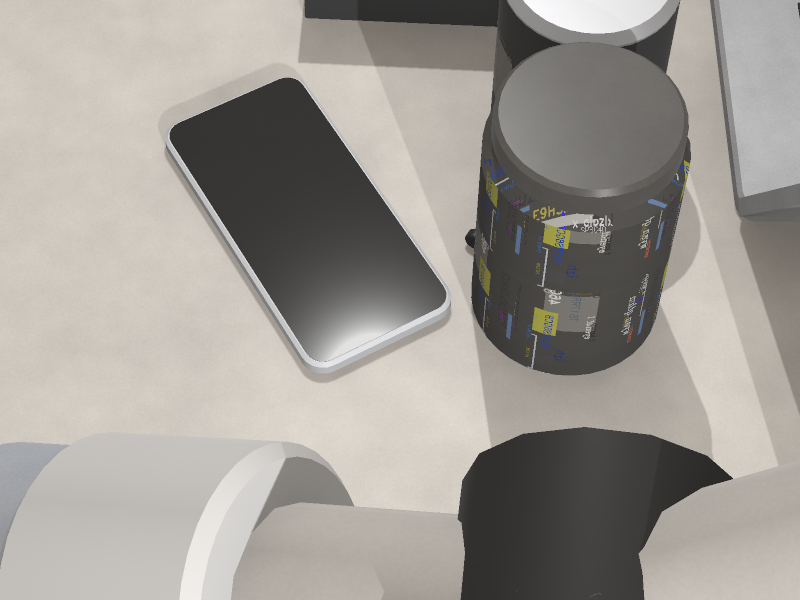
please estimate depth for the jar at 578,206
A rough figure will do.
727 mm.
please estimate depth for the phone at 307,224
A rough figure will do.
860 mm.
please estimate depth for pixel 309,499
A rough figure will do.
420 mm.
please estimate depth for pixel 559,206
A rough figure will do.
730 mm.
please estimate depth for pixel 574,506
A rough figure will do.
362 mm.
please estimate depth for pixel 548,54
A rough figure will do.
754 mm.
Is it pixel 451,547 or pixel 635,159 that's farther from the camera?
Pixel 635,159.
